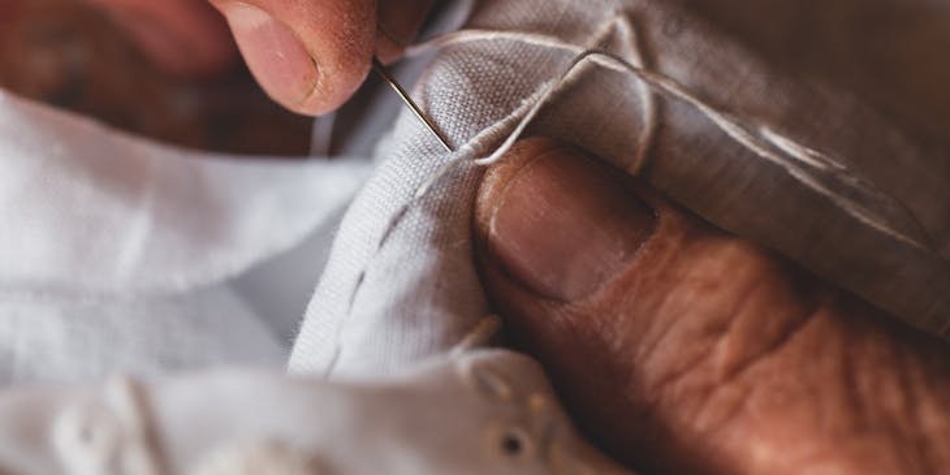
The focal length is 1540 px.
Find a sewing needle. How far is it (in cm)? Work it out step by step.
Position in the image: (410, 103)
Edge pixels: (372, 59), (453, 151)
Apparent size = sqrt((453 - 372)^2 + (151 - 59)^2) = 123 px
Actual size: about 1.1 cm
Distance from the camera = focal length * actual size / apparent size = 1540 * 1.1 / 123 = 13.8 cm
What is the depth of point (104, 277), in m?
0.155
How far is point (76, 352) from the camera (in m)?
0.155
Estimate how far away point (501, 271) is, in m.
0.128
